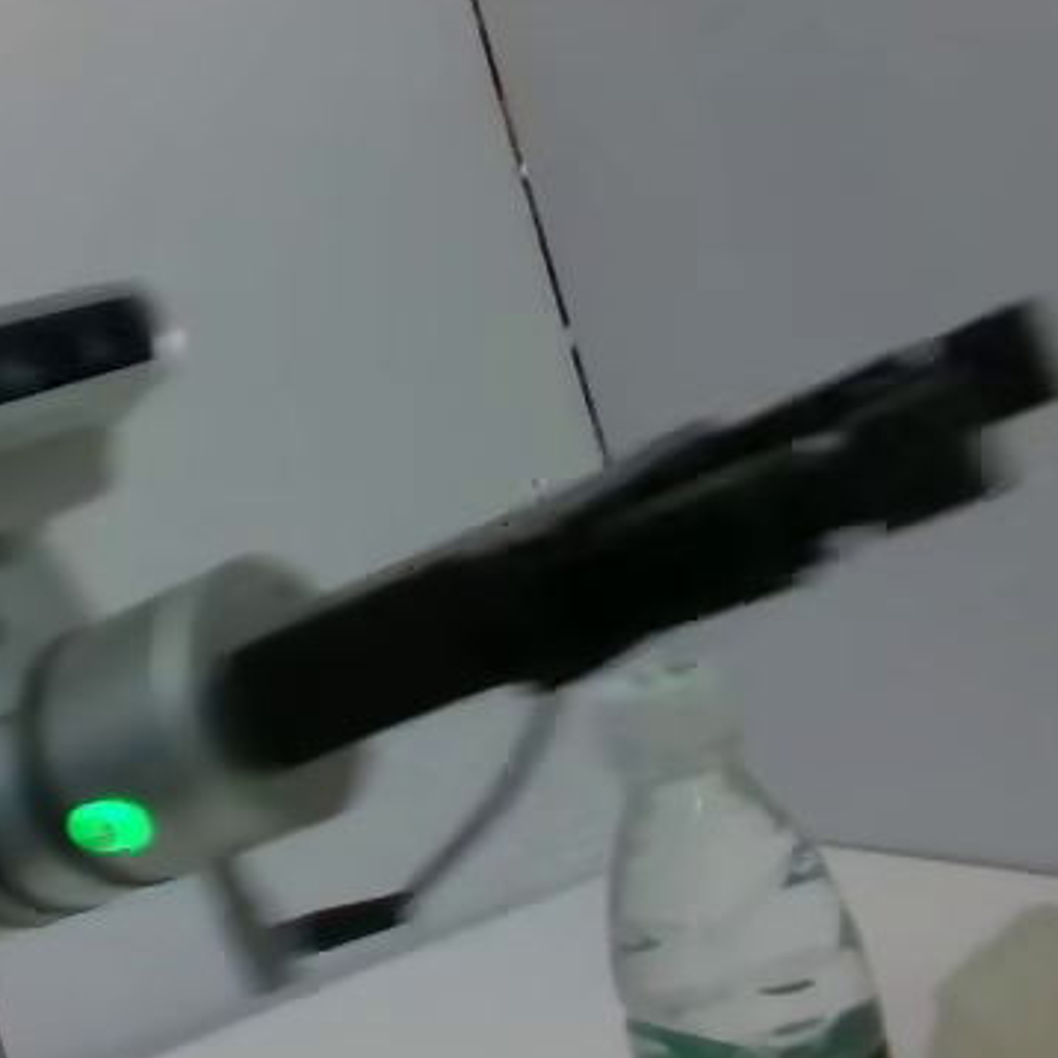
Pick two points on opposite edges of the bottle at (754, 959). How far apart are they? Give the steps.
Real size ≈ 5.7 cm
Opposite edges: (621, 995), (855, 932)
Size in the image = √((855 - 621)² + (995 - 932)²) = 242 px
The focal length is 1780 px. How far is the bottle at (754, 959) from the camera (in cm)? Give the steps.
Distance from the camera = focal length × real size / size in the image = 1780 × 5.7 / 242 = 41.9 cm
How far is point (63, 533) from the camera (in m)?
0.902
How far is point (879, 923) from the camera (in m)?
0.768
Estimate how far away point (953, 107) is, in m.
0.696
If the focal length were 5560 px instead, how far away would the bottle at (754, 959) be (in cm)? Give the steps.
Distance from the camera = focal length × real size / size in the image = 5560 × 5.7 / 242 = 131.0 cm
